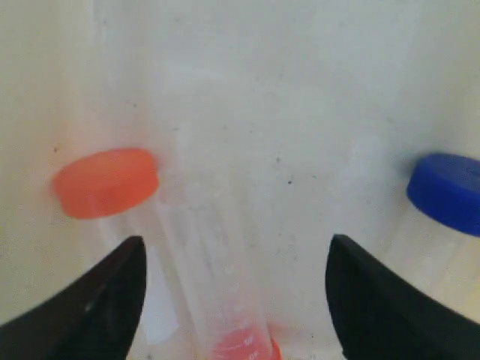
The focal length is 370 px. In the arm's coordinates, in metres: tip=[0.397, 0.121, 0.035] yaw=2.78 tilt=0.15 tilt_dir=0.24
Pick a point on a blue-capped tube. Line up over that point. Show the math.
Blue-capped tube: pixel (446, 191)
Where the gripper would land: (246, 211)
Offset right in the image ≈ 0.062 m
Offset up in the image ≈ 0.027 m
Image right, in the arm's axes = (cos(yaw), sin(yaw)) = (cos(2.78), sin(2.78)) = (-0.935, 0.354)
Image up, in the arm's axes = (-sin(yaw), cos(yaw)) = (-0.354, -0.935)
Move = offset right × image right + offset up × image up = 0.062 × (-0.935, 0.354) + 0.027 × (-0.354, -0.935) = (-0.068, -0.003) m
Goal = tip + move = (0.397, 0.121) + (-0.068, -0.003) = (0.329, 0.118) m
Length of the move = √((-0.068)² + (-0.003)²) = 0.068 m
Lined up to begin with (within 0.02 m)? 0.068 ≥ 0.02, so no
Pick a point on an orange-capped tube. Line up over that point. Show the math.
Orange-capped tube: pixel (107, 182)
Where the gripper would land: (246, 211)
Offset right in the image ≈ -0.047 m
Offset up in the image ≈ 0.019 m
Image right, in the arm's axes = (cos(yaw), sin(yaw)) = (cos(2.78), sin(2.78)) = (-0.935, 0.354)
Image up, in the arm's axes = (-sin(yaw), cos(yaw)) = (-0.354, -0.935)
Move = offset right × image right + offset up × image up = -0.047 × (-0.935, 0.354) + 0.019 × (-0.354, -0.935) = (0.037, -0.034) m
Goal = tip + move = (0.397, 0.121) + (0.037, -0.034) = (0.434, 0.087) m
Length of the move = √(0.037² + (-0.034)²) = 0.050 m
Lined up to begin with (within 0.02 m)? 0.050 ≥ 0.02, so no
